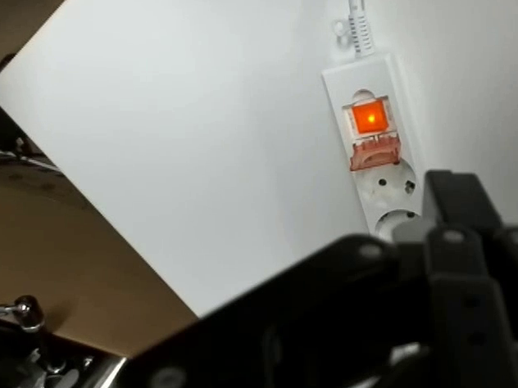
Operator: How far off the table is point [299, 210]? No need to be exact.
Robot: 0 centimeters.
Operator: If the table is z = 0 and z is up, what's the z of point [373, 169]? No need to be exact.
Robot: 4 centimeters.
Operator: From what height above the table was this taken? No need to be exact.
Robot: 42 centimeters.
